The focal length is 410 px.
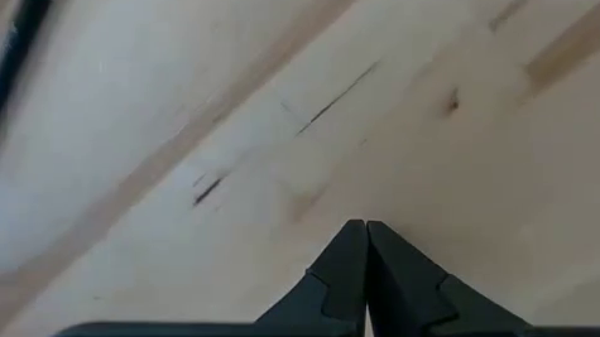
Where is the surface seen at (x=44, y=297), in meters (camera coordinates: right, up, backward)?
(-0.090, -0.046, -0.151)

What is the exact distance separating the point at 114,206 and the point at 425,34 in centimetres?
10.3

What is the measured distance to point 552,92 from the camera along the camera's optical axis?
82 millimetres

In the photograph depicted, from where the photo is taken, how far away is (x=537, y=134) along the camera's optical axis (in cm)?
8.4

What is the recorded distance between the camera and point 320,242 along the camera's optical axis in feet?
0.356

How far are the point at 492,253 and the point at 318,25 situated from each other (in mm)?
67

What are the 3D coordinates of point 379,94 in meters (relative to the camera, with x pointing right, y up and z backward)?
(0.019, 0.017, -0.095)

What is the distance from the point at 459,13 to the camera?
85 millimetres

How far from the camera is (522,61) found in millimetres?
83

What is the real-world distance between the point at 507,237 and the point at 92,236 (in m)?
0.124

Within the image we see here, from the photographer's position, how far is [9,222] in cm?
14.9

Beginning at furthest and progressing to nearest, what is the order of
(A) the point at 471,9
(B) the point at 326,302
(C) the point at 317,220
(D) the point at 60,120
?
(D) the point at 60,120 → (C) the point at 317,220 → (A) the point at 471,9 → (B) the point at 326,302

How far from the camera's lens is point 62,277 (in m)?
0.146

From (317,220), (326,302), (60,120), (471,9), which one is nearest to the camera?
(326,302)

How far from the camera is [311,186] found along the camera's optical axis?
0.106 metres

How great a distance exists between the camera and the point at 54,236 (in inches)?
5.63

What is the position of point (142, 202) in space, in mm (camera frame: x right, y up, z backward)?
(-47, -10, -127)

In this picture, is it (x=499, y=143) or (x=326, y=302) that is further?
(x=499, y=143)

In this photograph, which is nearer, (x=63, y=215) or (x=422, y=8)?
(x=422, y=8)

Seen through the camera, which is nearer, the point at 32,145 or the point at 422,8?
the point at 422,8

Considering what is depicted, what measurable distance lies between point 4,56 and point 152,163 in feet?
0.194

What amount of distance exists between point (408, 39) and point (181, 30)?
0.059 meters

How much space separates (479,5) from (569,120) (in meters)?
0.031
